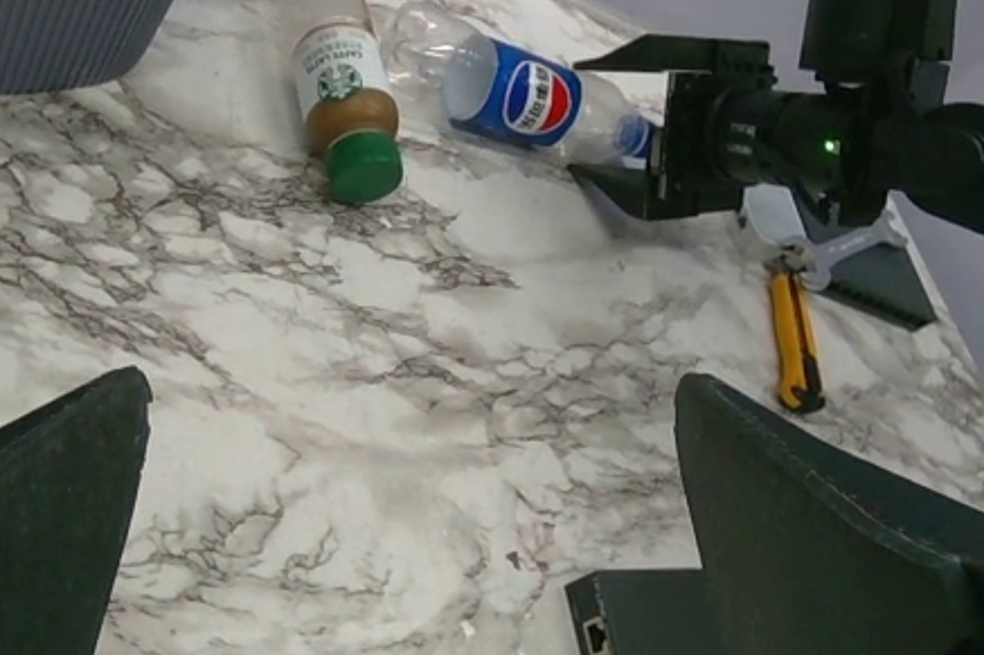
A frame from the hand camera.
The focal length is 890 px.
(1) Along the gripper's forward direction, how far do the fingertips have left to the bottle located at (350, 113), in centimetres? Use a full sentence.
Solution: The forward distance from the fingertips along the gripper's axis to the bottle located at (350, 113) is 28.8 cm.
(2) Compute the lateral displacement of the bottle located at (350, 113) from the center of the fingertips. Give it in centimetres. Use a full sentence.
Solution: Centering the tool tip on the bottle located at (350, 113) calls for a sideways translation of 4.7 cm left.
